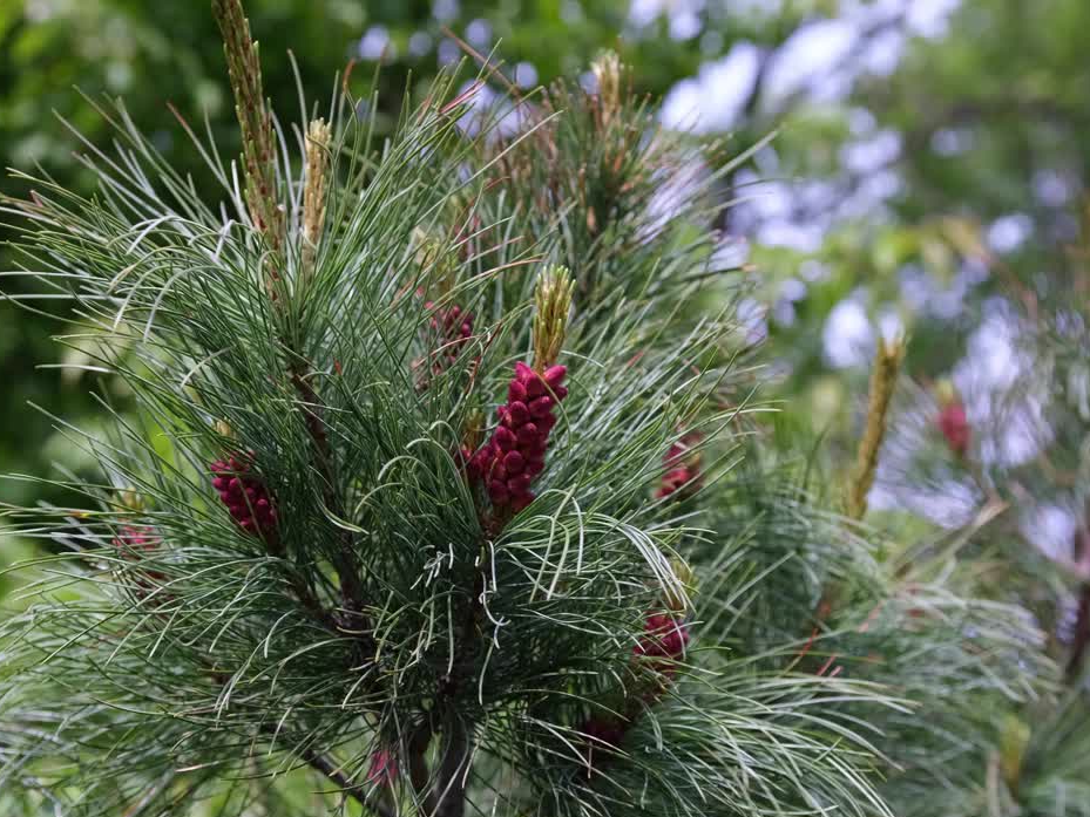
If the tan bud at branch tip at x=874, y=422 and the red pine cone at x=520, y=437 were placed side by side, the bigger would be the tan bud at branch tip.
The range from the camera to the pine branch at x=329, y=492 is 48.8 centimetres.
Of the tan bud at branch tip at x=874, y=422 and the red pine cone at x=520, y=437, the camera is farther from the tan bud at branch tip.
